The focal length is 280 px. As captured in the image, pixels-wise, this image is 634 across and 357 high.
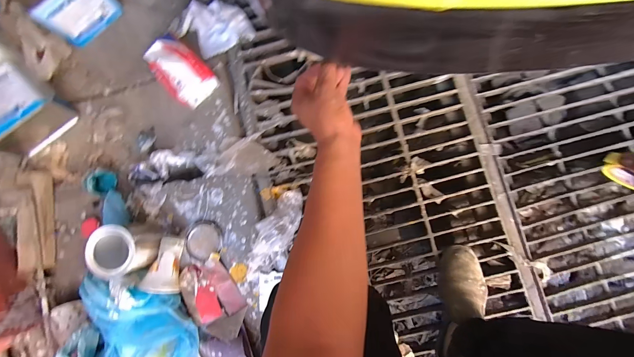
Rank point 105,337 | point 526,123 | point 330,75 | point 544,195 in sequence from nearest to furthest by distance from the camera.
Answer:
1. point 330,75
2. point 105,337
3. point 544,195
4. point 526,123

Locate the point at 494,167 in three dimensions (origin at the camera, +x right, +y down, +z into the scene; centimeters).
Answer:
(43.3, -2.7, 68.3)

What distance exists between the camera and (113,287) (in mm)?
615

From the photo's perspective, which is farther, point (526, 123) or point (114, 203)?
point (526, 123)

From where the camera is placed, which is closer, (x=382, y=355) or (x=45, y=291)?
(x=382, y=355)

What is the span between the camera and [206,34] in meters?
0.758

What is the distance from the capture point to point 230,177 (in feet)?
2.345

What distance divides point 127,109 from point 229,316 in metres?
0.622

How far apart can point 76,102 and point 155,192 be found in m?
0.352

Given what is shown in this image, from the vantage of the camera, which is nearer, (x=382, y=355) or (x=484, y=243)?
(x=382, y=355)

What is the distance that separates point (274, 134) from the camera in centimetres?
75.1

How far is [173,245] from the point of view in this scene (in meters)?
0.677

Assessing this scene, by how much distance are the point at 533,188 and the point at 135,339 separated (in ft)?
3.371

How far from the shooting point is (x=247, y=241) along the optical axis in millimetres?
708

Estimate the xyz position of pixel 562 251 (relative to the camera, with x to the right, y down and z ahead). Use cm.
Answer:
(57.8, 17.1, 65.8)

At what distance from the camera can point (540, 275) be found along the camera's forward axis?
646 mm

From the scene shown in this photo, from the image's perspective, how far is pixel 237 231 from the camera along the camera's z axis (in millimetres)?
712

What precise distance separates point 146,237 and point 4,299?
33.5cm

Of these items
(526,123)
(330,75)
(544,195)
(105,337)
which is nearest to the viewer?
(330,75)

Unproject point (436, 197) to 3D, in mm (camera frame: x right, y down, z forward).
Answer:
(297, 47, 693)

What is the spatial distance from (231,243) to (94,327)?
349 mm

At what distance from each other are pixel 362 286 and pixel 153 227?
633mm

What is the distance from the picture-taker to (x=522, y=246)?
0.658 metres
